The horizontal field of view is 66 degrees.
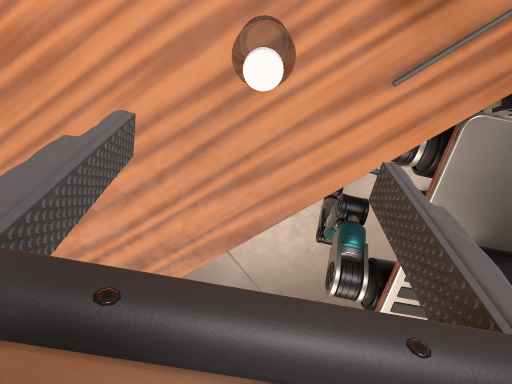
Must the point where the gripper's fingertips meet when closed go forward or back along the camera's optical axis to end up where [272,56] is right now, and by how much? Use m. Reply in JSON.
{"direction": "forward", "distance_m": 0.113}

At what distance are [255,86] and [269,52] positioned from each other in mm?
29

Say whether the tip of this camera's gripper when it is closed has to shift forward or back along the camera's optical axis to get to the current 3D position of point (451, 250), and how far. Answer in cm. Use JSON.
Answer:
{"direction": "back", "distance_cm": 7.3}

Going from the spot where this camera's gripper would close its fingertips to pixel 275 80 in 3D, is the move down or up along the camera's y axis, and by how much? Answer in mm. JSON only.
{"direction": "up", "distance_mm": 76}

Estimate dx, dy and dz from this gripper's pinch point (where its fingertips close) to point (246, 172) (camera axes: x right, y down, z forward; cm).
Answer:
(-1.6, -1.3, 41.0)

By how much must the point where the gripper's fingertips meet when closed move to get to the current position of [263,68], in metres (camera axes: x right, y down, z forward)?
(0.006, -0.084, 0.117)

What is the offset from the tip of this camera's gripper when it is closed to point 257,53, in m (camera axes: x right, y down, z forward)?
(0.001, -0.095, 0.112)

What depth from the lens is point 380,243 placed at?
1.547m

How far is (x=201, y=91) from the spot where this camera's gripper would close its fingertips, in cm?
38.5

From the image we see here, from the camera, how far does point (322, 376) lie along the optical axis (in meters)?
0.064

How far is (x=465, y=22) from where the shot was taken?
515 millimetres

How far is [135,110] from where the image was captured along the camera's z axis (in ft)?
1.893

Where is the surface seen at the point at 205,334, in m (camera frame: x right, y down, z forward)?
(-0.009, 0.024, 0.067)

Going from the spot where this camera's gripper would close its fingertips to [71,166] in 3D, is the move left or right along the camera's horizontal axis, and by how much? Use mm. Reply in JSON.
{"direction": "left", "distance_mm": 64}

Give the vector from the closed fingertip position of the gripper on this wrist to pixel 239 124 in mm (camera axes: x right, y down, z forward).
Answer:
(-25, -82, 375)

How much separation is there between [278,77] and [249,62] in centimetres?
2.7

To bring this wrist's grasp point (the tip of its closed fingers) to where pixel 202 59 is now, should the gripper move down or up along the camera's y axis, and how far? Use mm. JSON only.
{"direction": "up", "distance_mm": 165}

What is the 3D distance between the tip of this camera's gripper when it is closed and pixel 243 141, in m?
0.392

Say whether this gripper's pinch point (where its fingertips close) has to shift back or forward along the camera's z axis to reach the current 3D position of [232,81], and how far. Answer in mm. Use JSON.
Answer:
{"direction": "forward", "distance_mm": 348}

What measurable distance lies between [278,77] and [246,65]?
2.8cm
